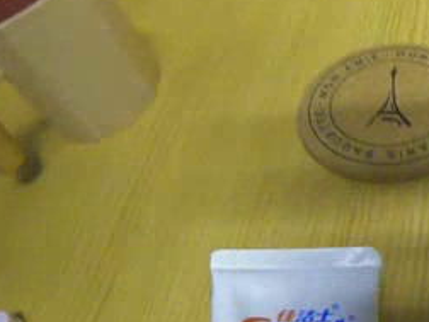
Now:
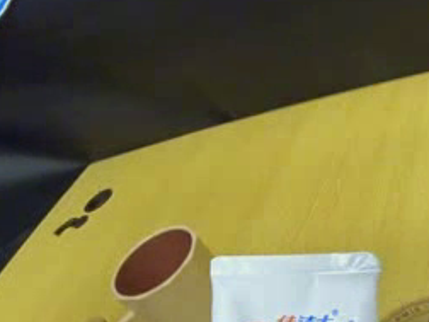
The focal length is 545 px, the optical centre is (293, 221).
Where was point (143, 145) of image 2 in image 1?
out of view
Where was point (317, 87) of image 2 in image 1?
out of view
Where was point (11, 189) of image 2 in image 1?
out of view
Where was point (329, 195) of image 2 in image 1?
out of view
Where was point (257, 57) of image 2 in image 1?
out of view
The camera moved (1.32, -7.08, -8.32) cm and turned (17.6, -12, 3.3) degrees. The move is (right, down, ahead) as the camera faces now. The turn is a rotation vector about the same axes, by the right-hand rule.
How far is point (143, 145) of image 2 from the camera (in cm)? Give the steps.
Match in image 1: out of view, so can't triangulate
Depth ≈ 83.5 cm
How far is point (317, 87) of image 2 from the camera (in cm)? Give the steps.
Match in image 1: out of view, so can't triangulate
Depth ≈ 67.4 cm
